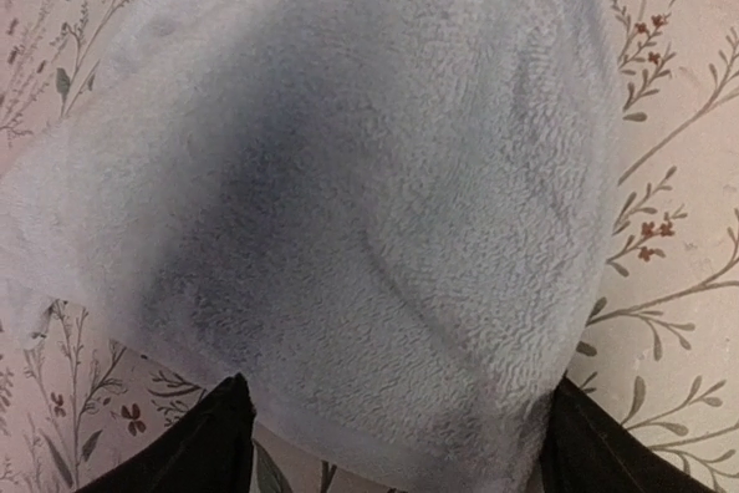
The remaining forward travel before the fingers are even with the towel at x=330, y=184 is 40 mm.
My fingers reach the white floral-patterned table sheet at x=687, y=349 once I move 76 mm to the right, 12 mm up and 2 mm back.
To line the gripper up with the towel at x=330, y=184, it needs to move 18 mm to the left.
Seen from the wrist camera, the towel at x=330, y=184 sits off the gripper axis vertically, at 39 mm up.
